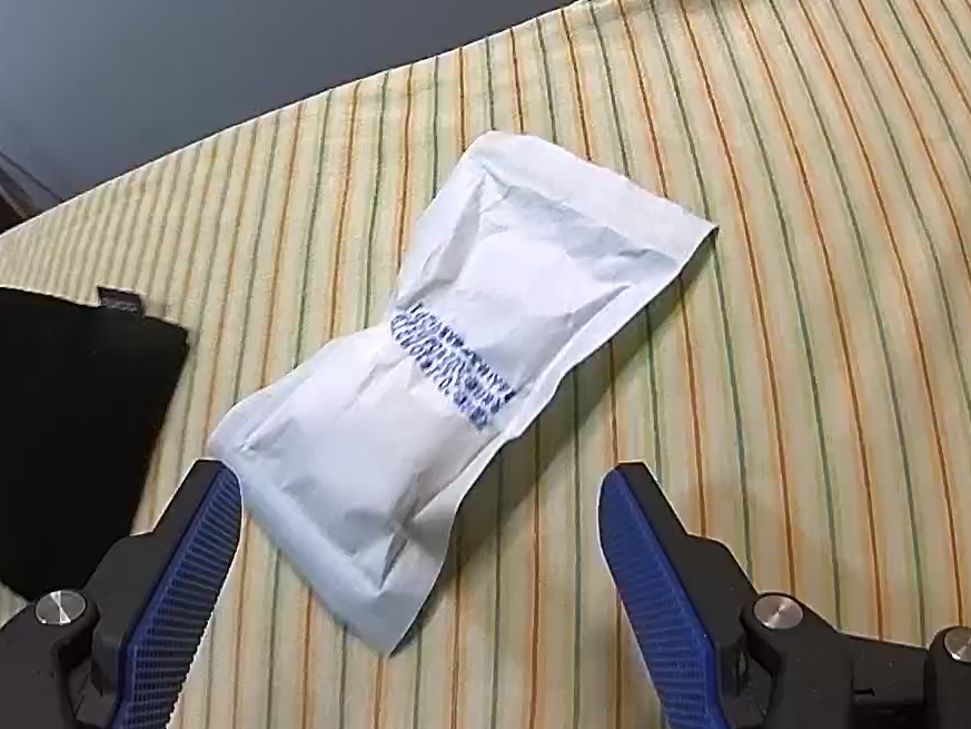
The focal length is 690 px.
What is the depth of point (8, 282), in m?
0.28
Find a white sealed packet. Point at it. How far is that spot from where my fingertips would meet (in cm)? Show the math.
Where the fingertips would meet: at (422, 485), depth: about 12.9 cm
White sealed packet: at (458, 366), depth: about 15.3 cm
Forward = object depth - fingertip depth = 15.3 - 12.9 = 2.4 cm
Right of the fingertips: about 0.8 cm
Down from the fingertips: about -2.1 cm
Distance = sqrt(forward^2 + right^2 + down^2) = sqrt(2.4^2 + 0.8^2 + (-2.1)^2) = 3.3 cm
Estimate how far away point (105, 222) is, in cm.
25.5
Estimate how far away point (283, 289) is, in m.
0.20
